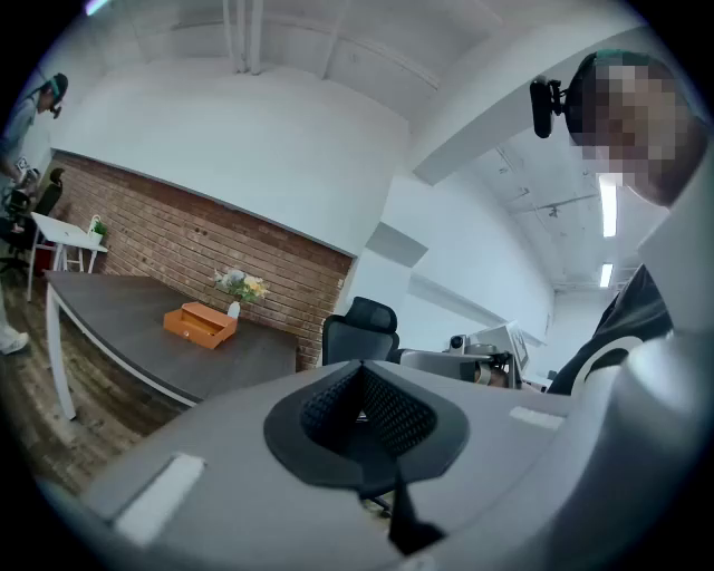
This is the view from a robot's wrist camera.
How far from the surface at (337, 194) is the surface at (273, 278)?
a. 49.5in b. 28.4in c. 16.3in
b.
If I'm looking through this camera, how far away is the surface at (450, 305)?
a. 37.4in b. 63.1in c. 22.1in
b.
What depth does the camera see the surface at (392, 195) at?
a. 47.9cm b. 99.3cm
b.
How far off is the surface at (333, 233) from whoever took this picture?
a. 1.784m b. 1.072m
b.
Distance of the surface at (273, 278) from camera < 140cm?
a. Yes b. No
a.
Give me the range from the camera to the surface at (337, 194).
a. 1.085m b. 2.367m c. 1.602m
a.
